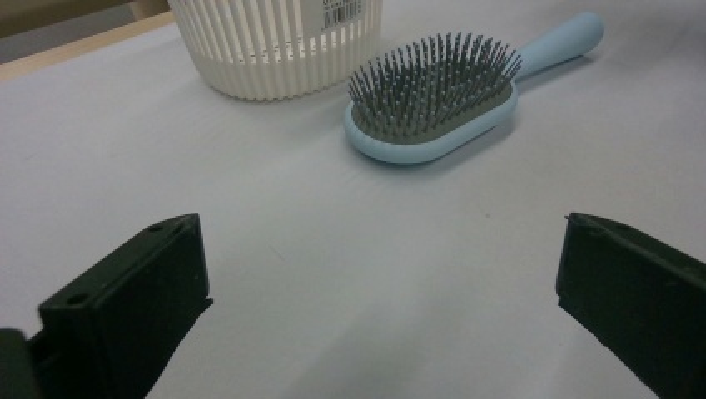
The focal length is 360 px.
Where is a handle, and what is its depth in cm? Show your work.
Location: (570, 40)
Endpoints: (550, 30), (565, 60)
Span in the image = √((565 − 550)² + (60 − 30)²) = 34 px
Physical span ≈ 2.6 cm
Distance = focal length × physical span ÷ span in the image = 360 × 2.6 ÷ 34 = 27.5 cm
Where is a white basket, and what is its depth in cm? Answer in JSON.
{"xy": [275, 49], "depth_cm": 22.6}
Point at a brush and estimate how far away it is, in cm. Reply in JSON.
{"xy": [432, 93], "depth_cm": 21.4}
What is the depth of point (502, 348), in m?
0.140
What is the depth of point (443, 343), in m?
0.142
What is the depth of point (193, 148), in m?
0.227
